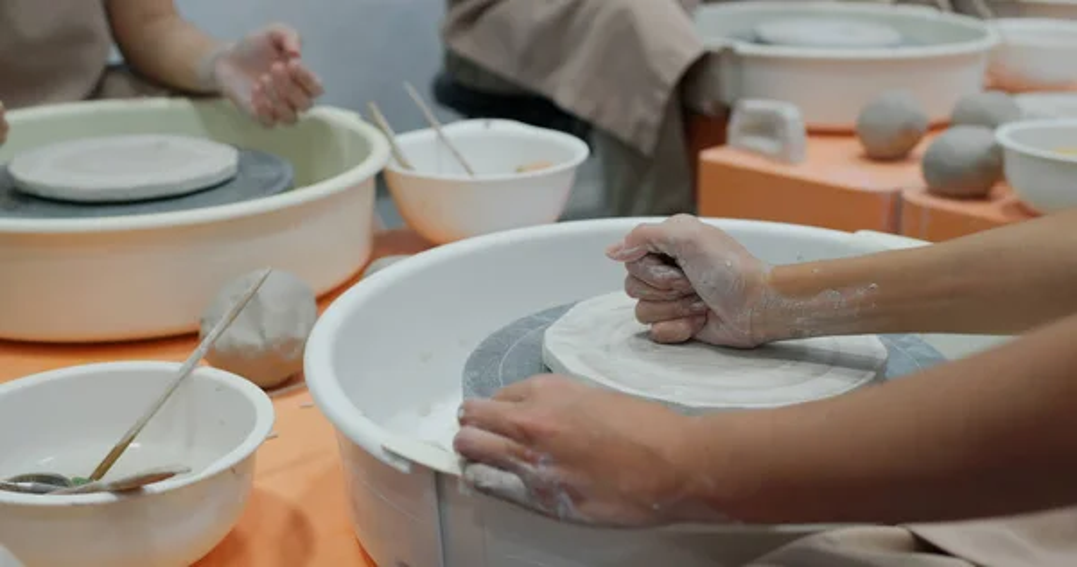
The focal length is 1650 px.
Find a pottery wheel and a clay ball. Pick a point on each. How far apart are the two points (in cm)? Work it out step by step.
Pottery wheel: pixel (530, 332), depth: about 118.7 cm
Clay ball: pixel (262, 329), depth: about 120.8 cm
Gap in the image plane: about 19.6 cm
Depth gap = 120.8 - 118.7 = 2.1 cm
Straight-line distance = sqrt(gap in the image plane^2 + depth gap^2) = sqrt(19.6^2 + 2.1^2) = 19.7 cm
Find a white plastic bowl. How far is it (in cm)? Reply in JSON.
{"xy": [492, 180], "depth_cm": 143.2}
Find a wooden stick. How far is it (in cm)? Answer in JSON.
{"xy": [178, 377], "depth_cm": 106.7}
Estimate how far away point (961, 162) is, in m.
1.578
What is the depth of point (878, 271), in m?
1.101
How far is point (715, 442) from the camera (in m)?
0.885
